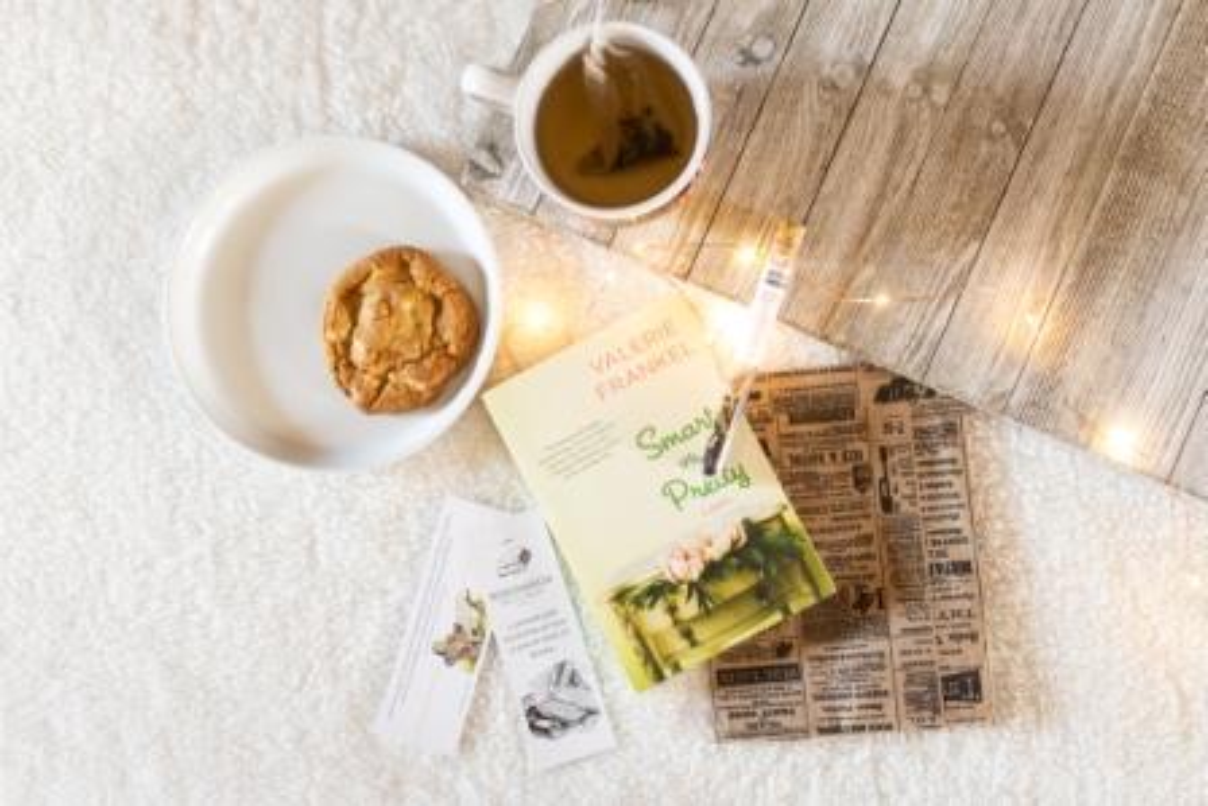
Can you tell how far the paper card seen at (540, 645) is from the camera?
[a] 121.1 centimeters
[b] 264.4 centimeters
[a]
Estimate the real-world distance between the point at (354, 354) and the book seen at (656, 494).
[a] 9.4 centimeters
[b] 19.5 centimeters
[b]
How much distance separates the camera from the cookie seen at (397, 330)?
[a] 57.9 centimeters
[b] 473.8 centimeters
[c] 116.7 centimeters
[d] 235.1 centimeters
[c]
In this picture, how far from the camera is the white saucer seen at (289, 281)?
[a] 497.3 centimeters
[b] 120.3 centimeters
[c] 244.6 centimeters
[b]
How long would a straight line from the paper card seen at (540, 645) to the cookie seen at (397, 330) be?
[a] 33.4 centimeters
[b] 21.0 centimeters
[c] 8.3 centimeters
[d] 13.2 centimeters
[b]
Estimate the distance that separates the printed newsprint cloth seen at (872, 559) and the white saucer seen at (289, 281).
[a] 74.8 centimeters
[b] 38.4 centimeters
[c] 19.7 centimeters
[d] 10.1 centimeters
[b]
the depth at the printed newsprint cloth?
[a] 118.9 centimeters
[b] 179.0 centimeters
[a]
